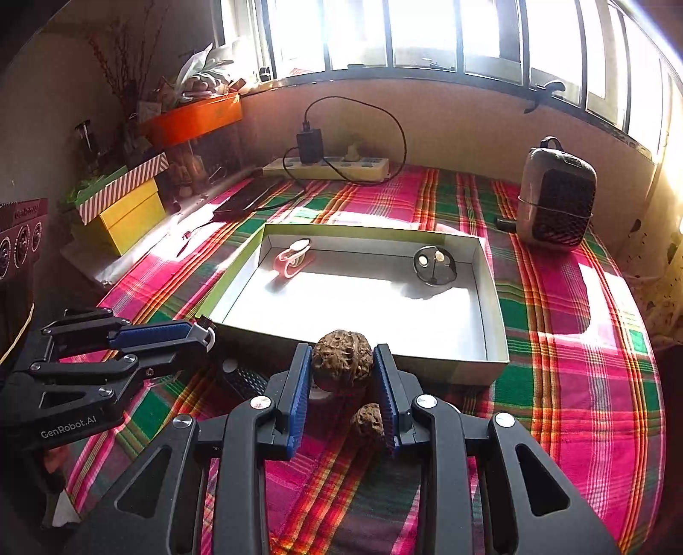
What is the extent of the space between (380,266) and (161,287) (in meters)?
0.279

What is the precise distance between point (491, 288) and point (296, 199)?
33.4 centimetres

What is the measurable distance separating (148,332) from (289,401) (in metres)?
0.113

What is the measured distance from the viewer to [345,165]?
46.1cm

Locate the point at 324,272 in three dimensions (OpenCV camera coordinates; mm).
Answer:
(-15, -15, 274)

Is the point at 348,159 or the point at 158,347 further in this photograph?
the point at 348,159

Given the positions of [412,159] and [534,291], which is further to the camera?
[412,159]

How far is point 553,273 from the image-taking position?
9.62 inches

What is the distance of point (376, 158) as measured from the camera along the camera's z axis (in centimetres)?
48.1

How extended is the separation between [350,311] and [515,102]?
0.506 metres

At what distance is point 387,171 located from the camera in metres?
0.463

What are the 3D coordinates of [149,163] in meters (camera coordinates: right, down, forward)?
(-0.374, -0.242, 0.375)

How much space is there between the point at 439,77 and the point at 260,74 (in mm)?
424

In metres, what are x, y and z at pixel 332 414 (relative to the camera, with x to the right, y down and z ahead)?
(-0.005, 0.090, 0.169)

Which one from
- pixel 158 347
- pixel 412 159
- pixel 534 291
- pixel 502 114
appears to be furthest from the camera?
pixel 412 159

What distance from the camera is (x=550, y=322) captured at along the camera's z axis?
0.648 ft

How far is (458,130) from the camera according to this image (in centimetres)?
42.2

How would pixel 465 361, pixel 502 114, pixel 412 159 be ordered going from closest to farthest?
pixel 465 361
pixel 502 114
pixel 412 159

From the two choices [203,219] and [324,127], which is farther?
[324,127]

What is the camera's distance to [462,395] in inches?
6.54

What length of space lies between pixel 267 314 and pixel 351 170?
32.8 cm

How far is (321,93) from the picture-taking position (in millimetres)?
469

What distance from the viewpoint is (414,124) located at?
452 millimetres
